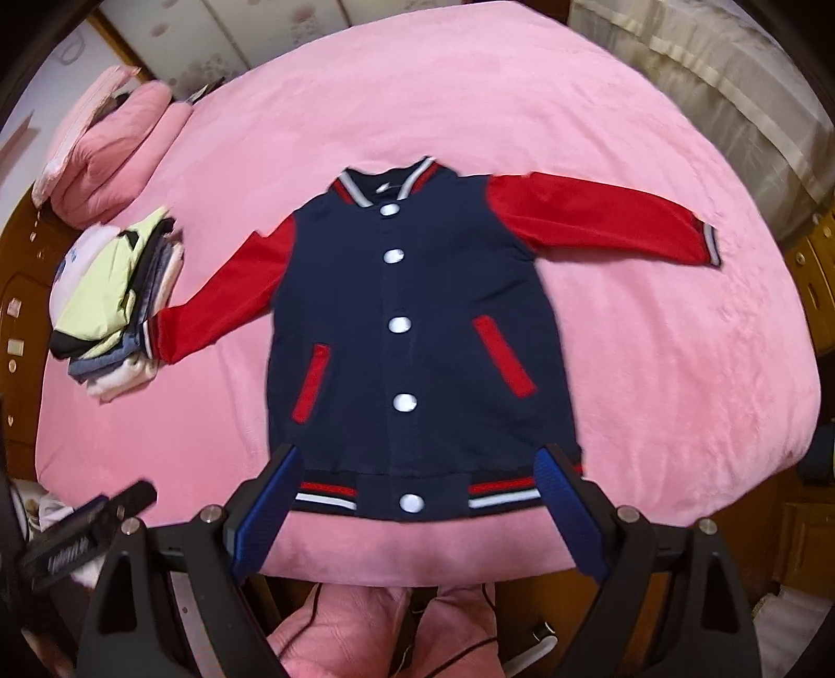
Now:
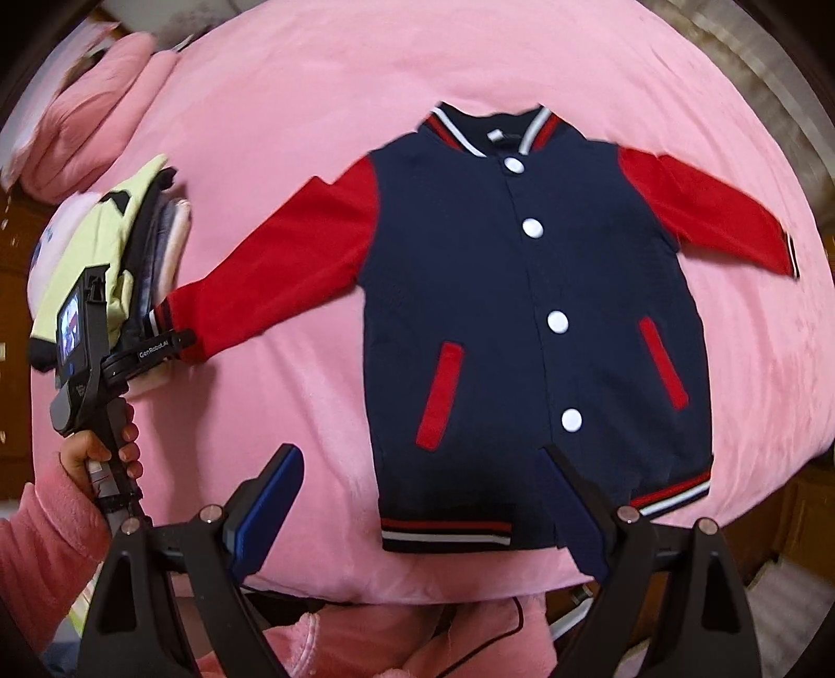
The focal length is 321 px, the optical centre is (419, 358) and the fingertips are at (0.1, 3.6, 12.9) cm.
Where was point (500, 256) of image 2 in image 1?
[364, 279]
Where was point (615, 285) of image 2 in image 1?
[455, 291]
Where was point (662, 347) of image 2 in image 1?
[502, 340]
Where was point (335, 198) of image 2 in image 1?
[265, 246]
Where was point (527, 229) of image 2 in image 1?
[387, 258]
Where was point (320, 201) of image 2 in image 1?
[255, 249]
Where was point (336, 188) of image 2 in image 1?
[268, 239]
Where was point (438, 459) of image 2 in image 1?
[305, 431]
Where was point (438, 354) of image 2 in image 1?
[312, 353]
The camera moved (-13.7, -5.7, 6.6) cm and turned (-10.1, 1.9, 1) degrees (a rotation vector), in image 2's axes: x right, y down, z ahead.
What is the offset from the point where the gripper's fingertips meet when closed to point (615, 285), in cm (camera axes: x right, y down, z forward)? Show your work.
Same point in image 1: (455, 291)
Lens distortion: too large to triangulate
Depth ≈ 22.3 cm
Right of the camera ≈ 16.1 cm
Down from the camera ≈ -6.0 cm
Offset = (right, down, depth) - fingertips = (16.1, -6.0, 22.3) - (0.1, 3.6, 12.9) = (16.0, -9.6, 9.4) cm
Would the fingertips close on that exact spot? no
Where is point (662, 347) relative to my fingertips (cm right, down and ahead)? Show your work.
Same point in image 1: (502, 340)
Lens distortion: too large to triangulate
Depth ≈ 20.8 cm
Right of the camera ≈ 20.0 cm
Down from the camera ≈ -0.9 cm
Offset = (right, down, depth) - fingertips = (20.0, -0.9, 20.8) - (0.1, 3.6, 12.9) = (19.9, -4.5, 7.9) cm
Would the fingertips close on that exact spot? no
